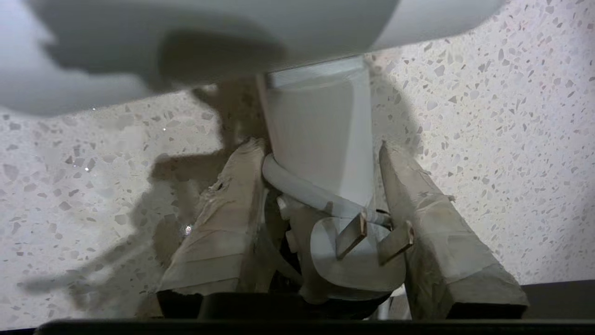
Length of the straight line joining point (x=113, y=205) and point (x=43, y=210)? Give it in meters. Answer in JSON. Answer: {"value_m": 0.026}
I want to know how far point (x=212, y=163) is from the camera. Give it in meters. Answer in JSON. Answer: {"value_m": 0.136}
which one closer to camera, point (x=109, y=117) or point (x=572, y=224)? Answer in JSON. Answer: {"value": "point (x=109, y=117)"}
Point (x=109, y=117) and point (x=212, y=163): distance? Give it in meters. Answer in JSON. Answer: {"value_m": 0.044}
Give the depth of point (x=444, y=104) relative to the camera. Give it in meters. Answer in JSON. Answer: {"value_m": 0.153}
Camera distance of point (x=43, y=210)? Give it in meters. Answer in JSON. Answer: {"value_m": 0.122}
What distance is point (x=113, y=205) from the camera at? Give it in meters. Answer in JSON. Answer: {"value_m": 0.129}
